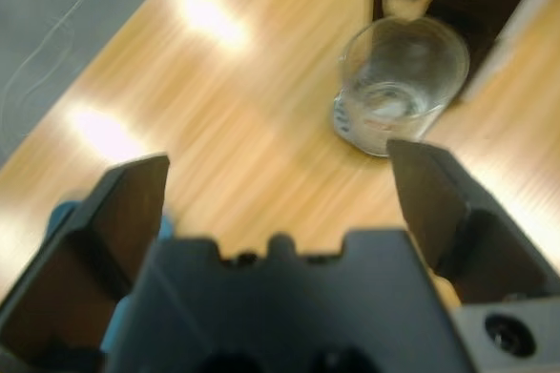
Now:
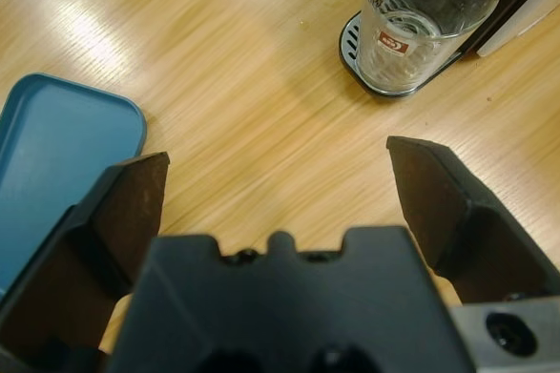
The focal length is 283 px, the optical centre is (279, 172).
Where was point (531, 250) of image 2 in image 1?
on the gripper
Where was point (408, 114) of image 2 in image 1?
hidden
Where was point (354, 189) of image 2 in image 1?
hidden
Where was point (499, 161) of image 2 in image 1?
[515, 196]
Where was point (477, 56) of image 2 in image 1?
[465, 102]
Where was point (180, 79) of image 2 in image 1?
[197, 175]
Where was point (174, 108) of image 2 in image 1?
[194, 201]
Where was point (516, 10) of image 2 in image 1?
[484, 65]
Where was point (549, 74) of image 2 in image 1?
[540, 103]
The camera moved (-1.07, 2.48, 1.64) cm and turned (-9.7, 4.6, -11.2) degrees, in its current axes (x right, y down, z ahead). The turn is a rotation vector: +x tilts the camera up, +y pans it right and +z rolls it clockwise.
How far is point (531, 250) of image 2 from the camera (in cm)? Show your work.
Same point in image 1: it moves with the camera, so can't triangulate
Estimated depth ≈ 6.0 cm
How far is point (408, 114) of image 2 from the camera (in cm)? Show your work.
Same point in image 1: hidden, so can't triangulate
Estimated depth ≈ 25.4 cm
